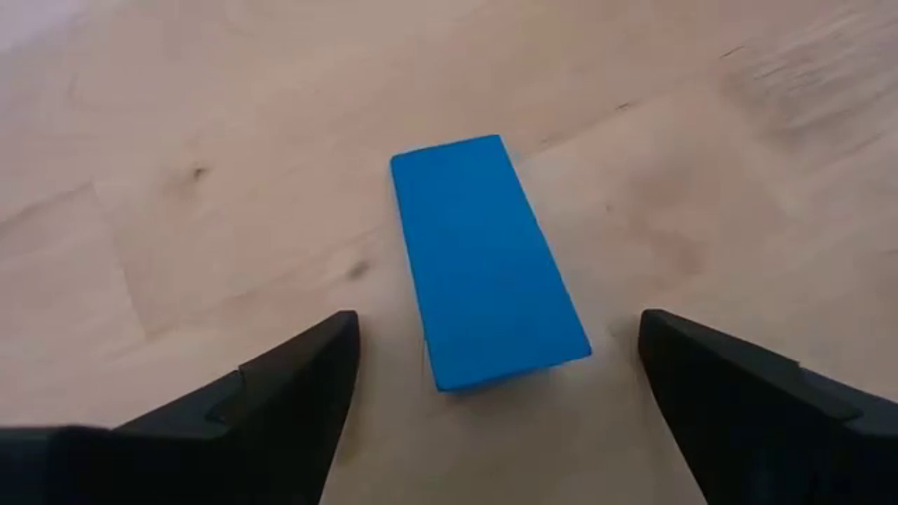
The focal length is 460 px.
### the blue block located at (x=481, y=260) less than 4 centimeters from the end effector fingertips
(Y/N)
Y.

